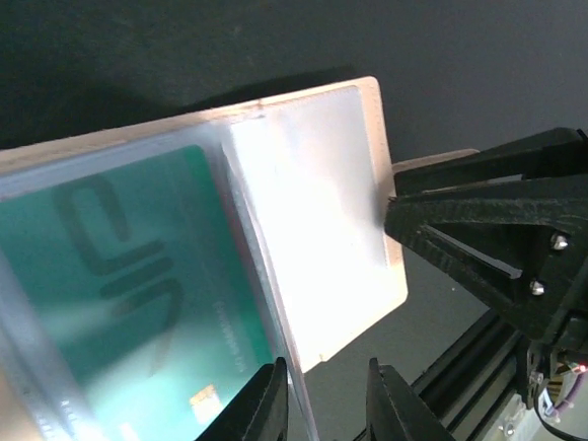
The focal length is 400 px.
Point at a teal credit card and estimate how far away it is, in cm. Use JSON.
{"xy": [125, 258], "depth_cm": 10.2}
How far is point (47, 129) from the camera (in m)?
0.095
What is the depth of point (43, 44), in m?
0.092
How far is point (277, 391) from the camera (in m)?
0.086
